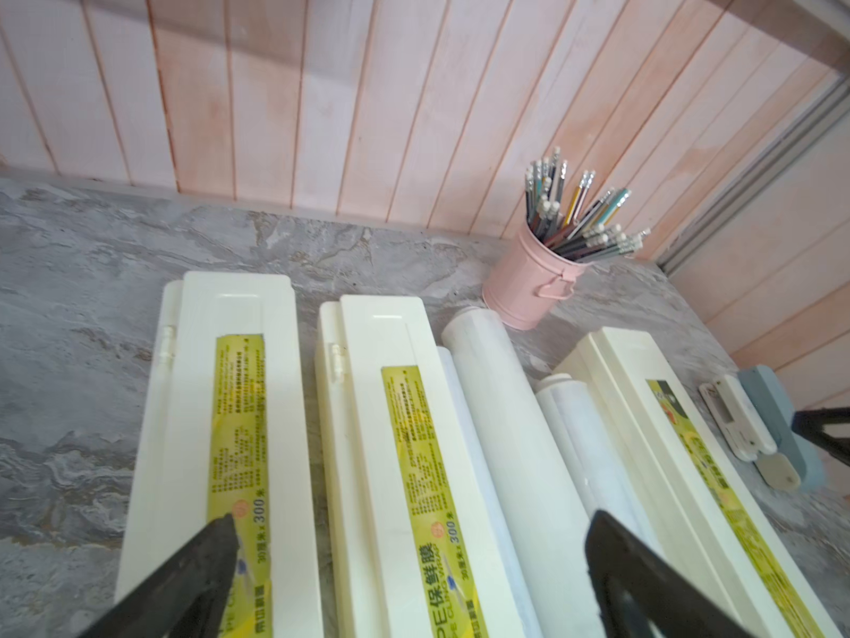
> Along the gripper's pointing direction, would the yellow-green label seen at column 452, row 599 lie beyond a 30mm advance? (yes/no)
yes
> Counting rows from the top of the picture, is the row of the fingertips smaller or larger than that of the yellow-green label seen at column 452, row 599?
smaller
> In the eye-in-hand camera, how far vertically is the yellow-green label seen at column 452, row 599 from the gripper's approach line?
down 120mm
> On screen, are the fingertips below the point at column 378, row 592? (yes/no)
no
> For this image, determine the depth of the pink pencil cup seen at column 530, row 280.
420mm
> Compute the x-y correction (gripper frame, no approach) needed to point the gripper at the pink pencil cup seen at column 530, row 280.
right 142mm / down 57mm
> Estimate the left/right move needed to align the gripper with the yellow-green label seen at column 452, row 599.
right 23mm
